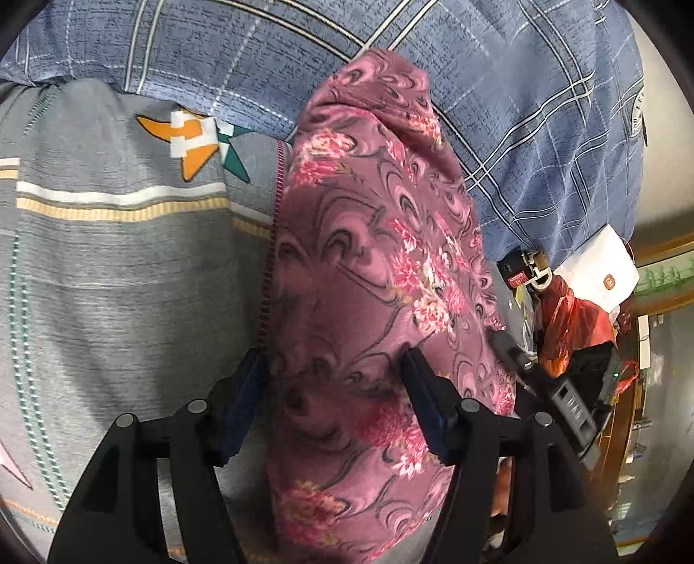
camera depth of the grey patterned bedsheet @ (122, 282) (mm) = 94
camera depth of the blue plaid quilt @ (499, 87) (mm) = 155
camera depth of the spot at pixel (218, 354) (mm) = 121
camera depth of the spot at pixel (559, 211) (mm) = 301
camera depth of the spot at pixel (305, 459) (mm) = 94
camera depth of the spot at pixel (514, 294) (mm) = 416
